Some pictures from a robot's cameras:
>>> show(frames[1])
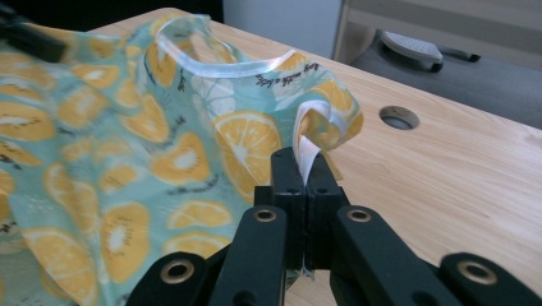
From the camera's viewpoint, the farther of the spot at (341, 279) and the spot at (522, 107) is the spot at (522, 107).
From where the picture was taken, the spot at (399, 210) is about 25 cm away.
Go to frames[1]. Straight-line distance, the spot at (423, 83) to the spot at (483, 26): 46 cm.
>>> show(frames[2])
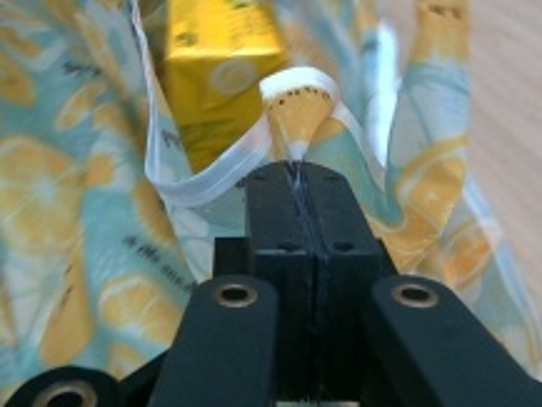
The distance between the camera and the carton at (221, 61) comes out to 18 cm.
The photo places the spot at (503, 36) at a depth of 41 cm.
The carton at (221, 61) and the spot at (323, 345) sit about 12 cm from each other.
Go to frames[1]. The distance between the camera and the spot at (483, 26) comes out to 105 cm.
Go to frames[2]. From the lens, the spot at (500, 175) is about 31 cm away.
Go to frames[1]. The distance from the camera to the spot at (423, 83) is 150 cm.
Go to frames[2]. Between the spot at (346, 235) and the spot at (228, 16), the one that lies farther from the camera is the spot at (228, 16).
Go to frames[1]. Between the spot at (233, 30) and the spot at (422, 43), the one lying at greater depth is the spot at (422, 43).
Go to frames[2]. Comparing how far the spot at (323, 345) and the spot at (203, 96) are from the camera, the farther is the spot at (203, 96).
